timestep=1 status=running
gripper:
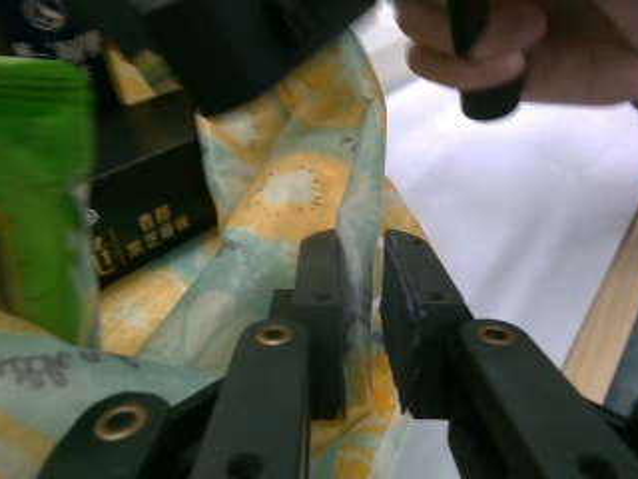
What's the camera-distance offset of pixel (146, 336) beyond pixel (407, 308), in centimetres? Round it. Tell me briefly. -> Looks like 9 centimeters.
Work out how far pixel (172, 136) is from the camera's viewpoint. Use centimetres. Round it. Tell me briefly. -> Its depth is about 19 centimeters.
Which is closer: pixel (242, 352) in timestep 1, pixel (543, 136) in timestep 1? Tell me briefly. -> Pixel (242, 352) in timestep 1 is closer.
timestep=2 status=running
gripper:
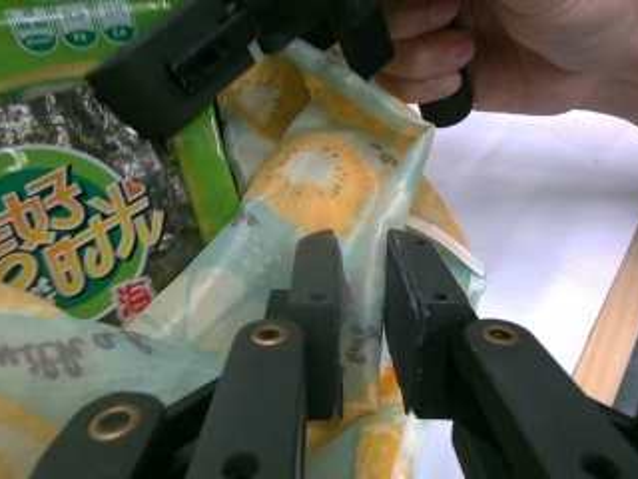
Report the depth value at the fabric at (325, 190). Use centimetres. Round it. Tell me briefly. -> About 13 centimeters from the camera.
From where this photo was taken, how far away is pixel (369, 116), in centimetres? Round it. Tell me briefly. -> Somewhere near 15 centimeters.
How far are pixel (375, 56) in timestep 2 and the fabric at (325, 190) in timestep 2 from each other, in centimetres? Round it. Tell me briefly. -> ~5 centimeters
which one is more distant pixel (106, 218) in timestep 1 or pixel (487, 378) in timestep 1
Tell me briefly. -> Pixel (106, 218) in timestep 1 is further.
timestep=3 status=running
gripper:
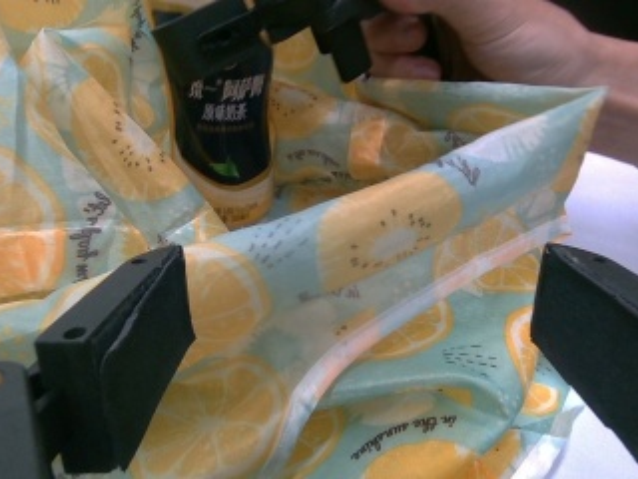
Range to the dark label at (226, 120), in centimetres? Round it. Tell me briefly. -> Roughly 21 centimeters.
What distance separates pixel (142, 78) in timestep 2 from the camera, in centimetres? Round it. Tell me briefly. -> It's roughly 11 centimeters from the lens.
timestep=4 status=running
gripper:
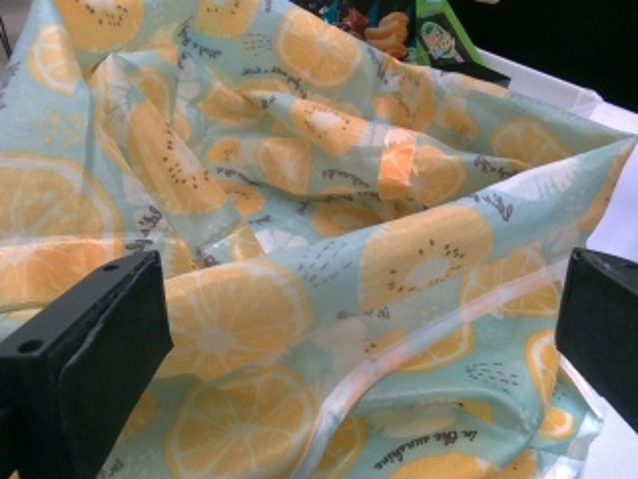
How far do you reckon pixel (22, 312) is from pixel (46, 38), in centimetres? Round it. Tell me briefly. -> Roughly 8 centimeters.
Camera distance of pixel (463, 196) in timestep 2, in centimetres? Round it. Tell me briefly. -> Pixel (463, 196) in timestep 2 sits about 26 centimeters away.
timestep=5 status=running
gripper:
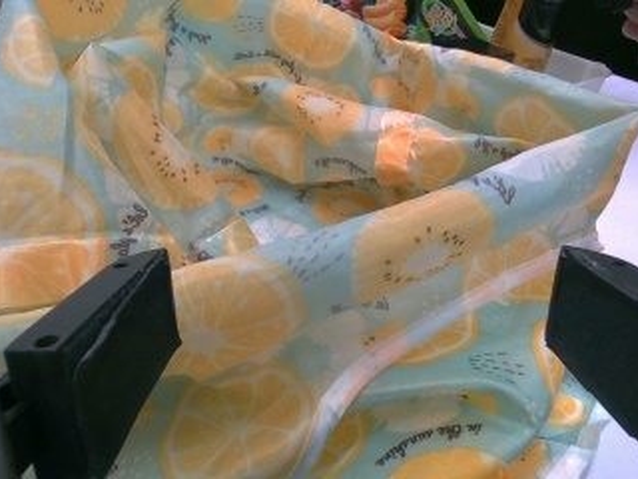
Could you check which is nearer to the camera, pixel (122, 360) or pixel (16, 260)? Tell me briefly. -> Should be pixel (122, 360).
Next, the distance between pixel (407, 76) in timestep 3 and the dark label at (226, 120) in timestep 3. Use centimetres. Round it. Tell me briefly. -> Looks like 9 centimeters.
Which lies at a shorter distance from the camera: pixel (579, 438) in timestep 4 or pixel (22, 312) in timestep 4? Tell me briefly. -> Pixel (22, 312) in timestep 4, it seems.
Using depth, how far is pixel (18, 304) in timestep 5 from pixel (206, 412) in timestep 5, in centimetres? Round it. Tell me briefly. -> Around 6 centimeters, point to point.
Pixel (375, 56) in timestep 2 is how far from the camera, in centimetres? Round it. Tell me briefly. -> Depth: 15 centimeters.
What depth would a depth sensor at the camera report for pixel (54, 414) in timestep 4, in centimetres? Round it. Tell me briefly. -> Roughly 5 centimeters.
